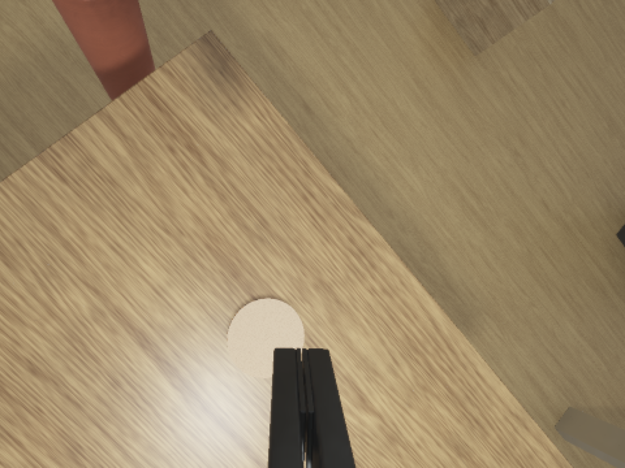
The distance between the lens and point column 61, row 382 is 304 mm.
The camera sees the coaster @ column 263, row 334 at a depth of 366 mm.
The estimated distance from point column 21, row 11 to the coaster @ column 263, row 334 is 1429 mm.
The straight-line distance between point column 77, row 9 and point column 375, row 152 is 1228 mm.
Point column 375, row 152 has a depth from the camera of 1438 mm.
Relative to the camera, point column 77, row 9 sits at a depth of 320 mm.
